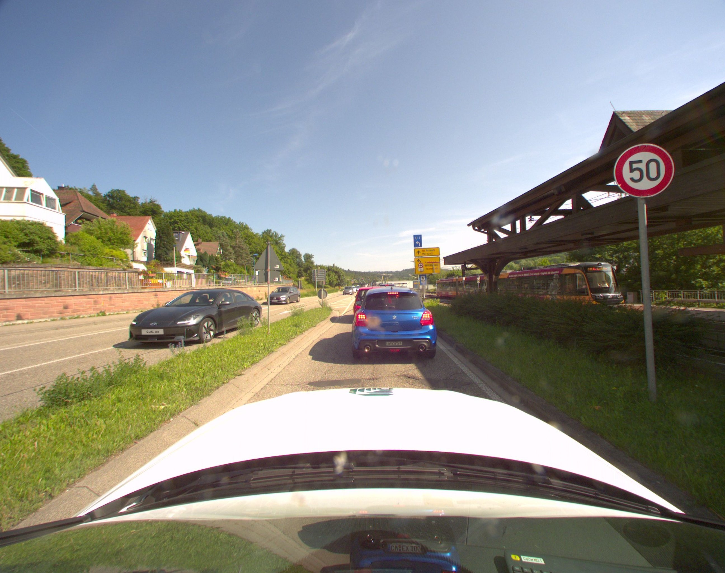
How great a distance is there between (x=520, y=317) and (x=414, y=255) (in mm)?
12299

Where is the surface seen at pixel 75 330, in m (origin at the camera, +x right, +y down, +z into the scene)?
(-10.99, 1.68, 10.19)

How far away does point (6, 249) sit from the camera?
15510 mm

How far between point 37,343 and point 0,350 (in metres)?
0.76

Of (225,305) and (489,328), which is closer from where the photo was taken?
(489,328)

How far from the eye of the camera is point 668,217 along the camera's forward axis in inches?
208

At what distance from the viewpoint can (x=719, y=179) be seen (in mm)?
3459

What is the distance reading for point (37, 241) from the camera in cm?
1691

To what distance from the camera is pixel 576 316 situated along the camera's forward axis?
5339 mm

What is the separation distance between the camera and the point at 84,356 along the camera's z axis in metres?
6.31

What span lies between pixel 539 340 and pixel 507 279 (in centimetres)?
2635

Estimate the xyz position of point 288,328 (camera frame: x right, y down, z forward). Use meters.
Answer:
(-2.42, 1.33, 8.31)

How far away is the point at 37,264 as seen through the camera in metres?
17.0

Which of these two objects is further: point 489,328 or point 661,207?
point 489,328

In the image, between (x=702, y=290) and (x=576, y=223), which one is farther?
(x=702, y=290)

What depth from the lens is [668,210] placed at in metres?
4.75

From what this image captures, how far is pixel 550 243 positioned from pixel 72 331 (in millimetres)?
16488

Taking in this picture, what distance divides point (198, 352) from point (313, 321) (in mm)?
4887

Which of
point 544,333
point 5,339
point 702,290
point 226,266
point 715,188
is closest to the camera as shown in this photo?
point 715,188

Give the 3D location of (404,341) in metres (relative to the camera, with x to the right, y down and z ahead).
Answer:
(0.72, 1.09, 5.27)

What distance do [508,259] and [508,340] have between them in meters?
8.38

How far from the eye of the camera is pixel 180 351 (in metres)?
6.55

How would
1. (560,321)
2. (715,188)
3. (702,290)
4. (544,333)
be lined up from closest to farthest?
(715,188)
(560,321)
(544,333)
(702,290)
